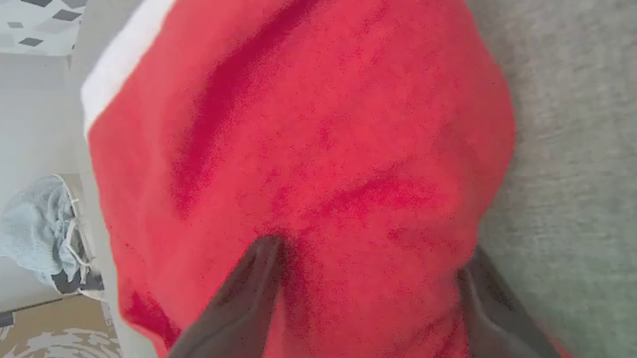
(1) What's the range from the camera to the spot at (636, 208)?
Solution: 0.072 m
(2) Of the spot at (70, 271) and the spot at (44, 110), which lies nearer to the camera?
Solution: The spot at (44, 110)
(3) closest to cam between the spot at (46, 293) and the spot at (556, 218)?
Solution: The spot at (556, 218)
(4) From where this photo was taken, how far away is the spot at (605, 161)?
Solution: 0.075 m
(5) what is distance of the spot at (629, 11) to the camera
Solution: 0.071 m
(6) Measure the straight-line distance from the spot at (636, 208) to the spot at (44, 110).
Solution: 1.708 m
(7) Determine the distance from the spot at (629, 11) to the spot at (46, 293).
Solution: 2.296 m
